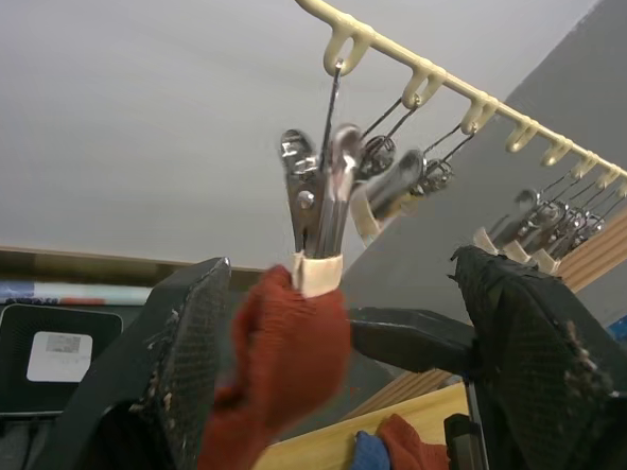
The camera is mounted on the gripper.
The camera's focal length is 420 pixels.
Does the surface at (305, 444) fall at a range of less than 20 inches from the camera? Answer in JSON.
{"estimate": true}
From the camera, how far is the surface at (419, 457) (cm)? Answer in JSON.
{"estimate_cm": 32.7}
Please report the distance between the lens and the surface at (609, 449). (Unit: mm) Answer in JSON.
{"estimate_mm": 58}
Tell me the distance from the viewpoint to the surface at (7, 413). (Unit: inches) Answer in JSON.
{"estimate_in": 28.8}
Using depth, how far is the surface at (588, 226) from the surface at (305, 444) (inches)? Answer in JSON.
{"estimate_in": 9.6}
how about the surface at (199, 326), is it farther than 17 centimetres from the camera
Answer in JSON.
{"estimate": false}
